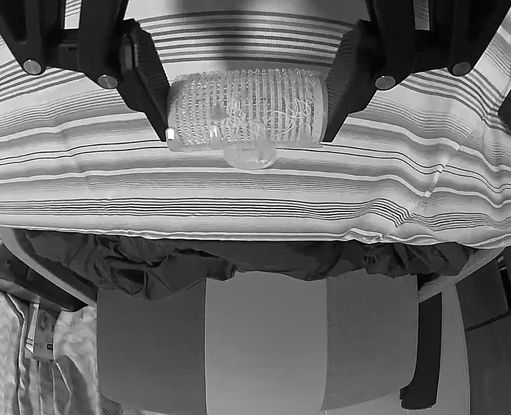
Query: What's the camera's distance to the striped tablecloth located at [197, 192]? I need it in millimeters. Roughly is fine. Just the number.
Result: 267
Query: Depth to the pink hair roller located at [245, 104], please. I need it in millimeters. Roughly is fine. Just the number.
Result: 100
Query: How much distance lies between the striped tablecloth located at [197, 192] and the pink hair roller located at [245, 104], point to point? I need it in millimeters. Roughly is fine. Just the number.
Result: 177
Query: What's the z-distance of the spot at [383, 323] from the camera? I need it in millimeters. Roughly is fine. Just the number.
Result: 808
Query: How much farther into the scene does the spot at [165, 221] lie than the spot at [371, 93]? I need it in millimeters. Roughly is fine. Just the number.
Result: 228
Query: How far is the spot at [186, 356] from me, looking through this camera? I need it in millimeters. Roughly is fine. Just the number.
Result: 731
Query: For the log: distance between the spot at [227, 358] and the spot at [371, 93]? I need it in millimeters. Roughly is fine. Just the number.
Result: 826
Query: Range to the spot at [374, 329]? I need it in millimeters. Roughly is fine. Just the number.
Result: 798
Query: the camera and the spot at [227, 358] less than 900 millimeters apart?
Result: Yes.
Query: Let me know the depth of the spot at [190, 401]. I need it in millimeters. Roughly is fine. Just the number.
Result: 695
